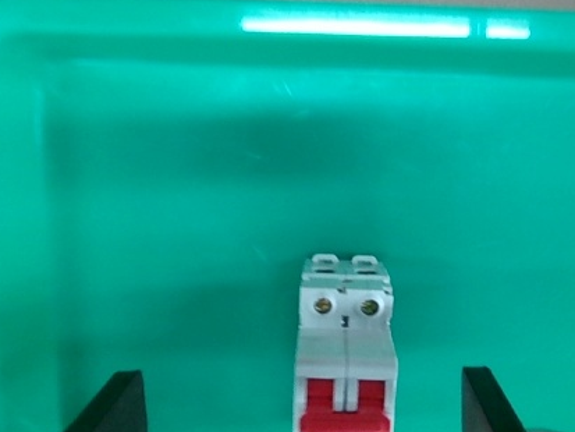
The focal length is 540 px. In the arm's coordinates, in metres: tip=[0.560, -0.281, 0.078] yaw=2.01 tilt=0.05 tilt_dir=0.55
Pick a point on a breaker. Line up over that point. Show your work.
Breaker: at (347, 367)
Going straight down, the gripper lands at: (308, 322)
Gap right in the image ≈ 0.014 m
Gap up in the image ≈ -0.008 m
Image right, in the arm's axes = (cos(yaw), sin(yaw)) = (cos(2.01), sin(2.01)) = (-0.425, 0.905)
Image up, in the arm's axes = (-sin(yaw), cos(yaw)) = (-0.905, -0.425)
Move = gap right × image right + gap up × image up = 0.014 × (-0.425, 0.905) + (-0.008) × (-0.905, -0.425) = (0.001, 0.016) m
New position = tip + move = (0.560, -0.281) + (0.001, 0.016) = (0.561, -0.265) m
Length of the move = √(0.001² + 0.016²) = 0.016 m
Lined up to begin with (within 0.02 m)? 0.016 < 0.02, so yes
